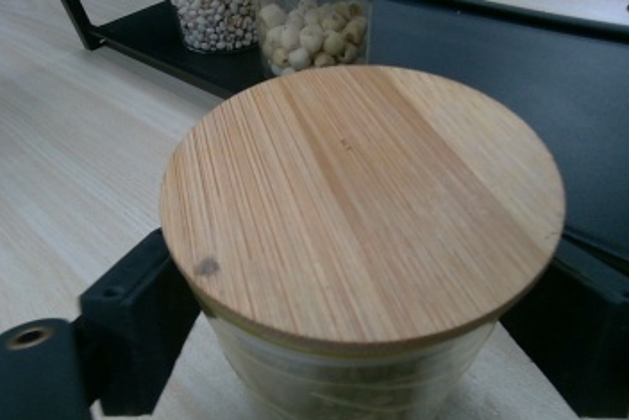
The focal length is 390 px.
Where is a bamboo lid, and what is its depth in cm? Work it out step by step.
Position in the image: (363, 206)
Endpoints: (161, 209), (563, 209)
Size in the image = 563 - 161 = 402 px
Physical size ≈ 7.1 cm
Depth = focal length · physical size / size in the image = 390 · 7.1 / 402 = 6.9 cm
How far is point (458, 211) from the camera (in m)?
0.067
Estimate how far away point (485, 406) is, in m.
0.133
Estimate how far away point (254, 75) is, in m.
0.283
